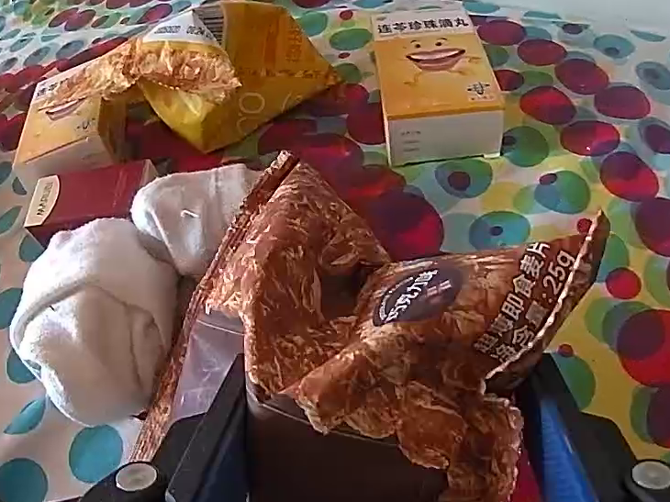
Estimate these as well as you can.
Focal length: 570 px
Is the yellow box located at (440, 92)'s width under 9 cm?
A) Yes B) No
Answer: A) Yes
Can you tell how far the brown snack packet located at (396, 362) is from the camera?
A) 5 cm B) 10 cm C) 3 cm D) 1 cm
Answer: B) 10 cm
Judging from the image, how far is the yellow box located at (440, 92) from the brown snack packet located at (396, 362)?
A) 26 cm B) 16 cm C) 41 cm
Answer: B) 16 cm
